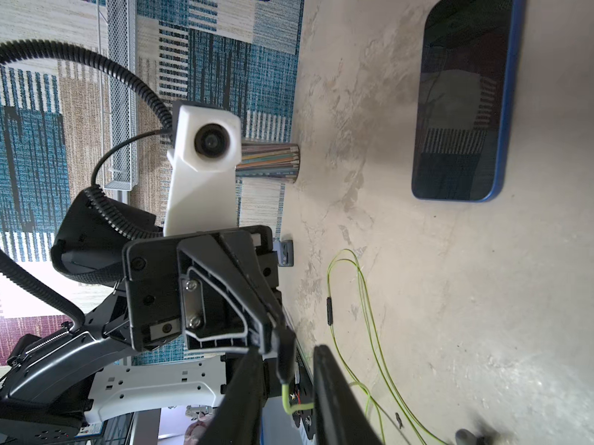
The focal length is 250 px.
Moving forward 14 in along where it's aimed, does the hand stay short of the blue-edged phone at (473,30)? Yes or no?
no

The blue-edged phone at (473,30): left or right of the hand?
Right for the blue-edged phone at (473,30).

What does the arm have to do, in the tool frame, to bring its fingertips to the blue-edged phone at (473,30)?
Shift 5.1 in to the right, 4.8 in up and 6.0 in forward.

